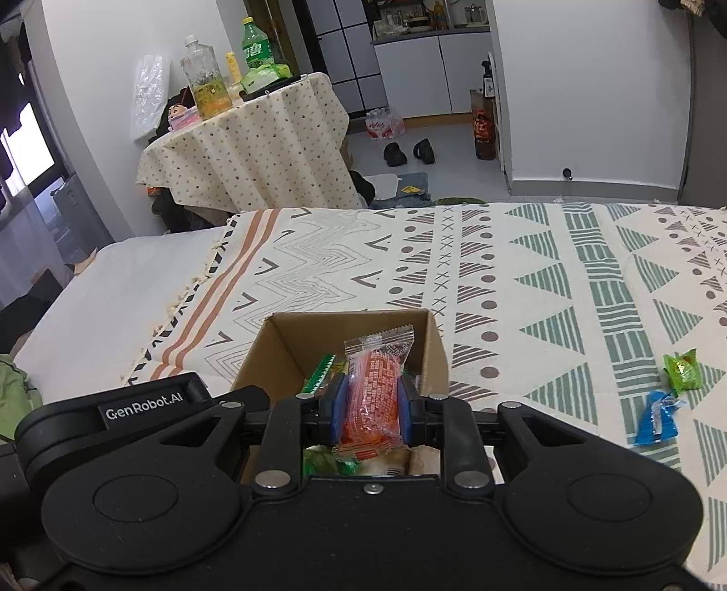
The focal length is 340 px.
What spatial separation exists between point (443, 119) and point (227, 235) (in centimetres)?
226.5

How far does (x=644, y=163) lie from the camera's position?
3.569 feet

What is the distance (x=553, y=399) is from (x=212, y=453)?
299 millimetres

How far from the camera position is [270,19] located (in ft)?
7.29

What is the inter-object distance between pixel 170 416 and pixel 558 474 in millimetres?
120

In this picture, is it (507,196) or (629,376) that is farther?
(507,196)

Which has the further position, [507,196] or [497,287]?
[507,196]

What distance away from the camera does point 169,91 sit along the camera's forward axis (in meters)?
1.25

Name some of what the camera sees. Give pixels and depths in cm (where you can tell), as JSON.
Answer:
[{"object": "orange clear-wrapped snack packet", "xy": [375, 391]}, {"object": "cloth", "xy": [523, 273], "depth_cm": 40.8}]

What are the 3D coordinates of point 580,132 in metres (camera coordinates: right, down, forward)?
(0.886, -0.710, 1.121)

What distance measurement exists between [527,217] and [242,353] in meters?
0.47

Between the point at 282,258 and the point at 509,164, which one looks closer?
the point at 282,258

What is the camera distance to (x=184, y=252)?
69.7cm

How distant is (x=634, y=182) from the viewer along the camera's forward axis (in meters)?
1.17

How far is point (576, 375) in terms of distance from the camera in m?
0.28

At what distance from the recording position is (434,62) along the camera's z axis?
2018 mm

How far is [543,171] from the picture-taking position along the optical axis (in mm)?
1312

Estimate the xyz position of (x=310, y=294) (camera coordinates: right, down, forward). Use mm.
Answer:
(-91, -6, 485)
